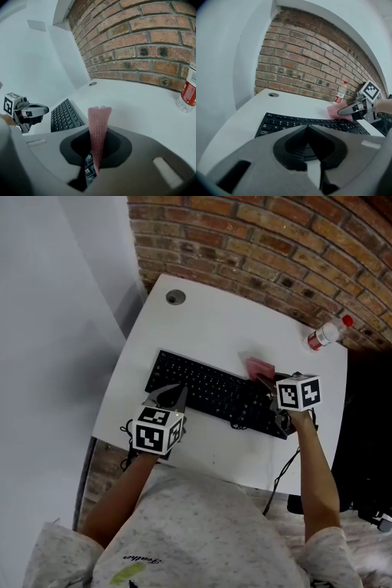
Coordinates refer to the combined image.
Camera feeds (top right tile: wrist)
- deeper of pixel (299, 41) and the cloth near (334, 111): pixel (299, 41)
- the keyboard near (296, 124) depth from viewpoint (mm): 170
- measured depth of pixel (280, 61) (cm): 39.8
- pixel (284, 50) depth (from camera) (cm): 36.9
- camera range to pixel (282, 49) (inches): 14.4
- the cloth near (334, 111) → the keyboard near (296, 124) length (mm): 183
